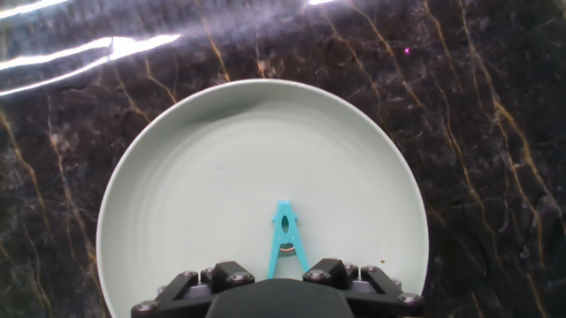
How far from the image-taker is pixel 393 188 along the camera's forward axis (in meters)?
0.256

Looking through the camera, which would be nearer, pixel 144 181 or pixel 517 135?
pixel 144 181

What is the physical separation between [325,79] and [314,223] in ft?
0.322

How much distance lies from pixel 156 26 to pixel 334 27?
0.401ft

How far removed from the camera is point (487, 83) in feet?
0.917

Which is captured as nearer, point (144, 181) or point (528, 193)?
point (144, 181)

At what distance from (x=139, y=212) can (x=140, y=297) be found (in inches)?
2.07

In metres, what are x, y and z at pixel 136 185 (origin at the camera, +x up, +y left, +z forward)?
(-0.019, 0.093, 0.251)

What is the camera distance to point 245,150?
0.873 feet

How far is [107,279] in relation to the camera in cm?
23.7

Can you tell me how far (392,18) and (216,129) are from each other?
0.472ft

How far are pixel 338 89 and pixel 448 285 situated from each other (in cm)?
15.3

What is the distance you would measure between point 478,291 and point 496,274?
0.017 m

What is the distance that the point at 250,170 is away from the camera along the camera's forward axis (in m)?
0.266

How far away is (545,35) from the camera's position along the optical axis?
11.13 inches

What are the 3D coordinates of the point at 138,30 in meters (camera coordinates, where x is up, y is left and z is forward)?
(0.085, 0.100, 0.272)

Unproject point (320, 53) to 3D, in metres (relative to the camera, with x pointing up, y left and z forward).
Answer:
(0.070, -0.024, 0.276)

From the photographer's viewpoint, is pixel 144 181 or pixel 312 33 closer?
pixel 144 181

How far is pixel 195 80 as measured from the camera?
272mm

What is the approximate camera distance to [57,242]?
0.862 feet

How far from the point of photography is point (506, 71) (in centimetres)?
28.0
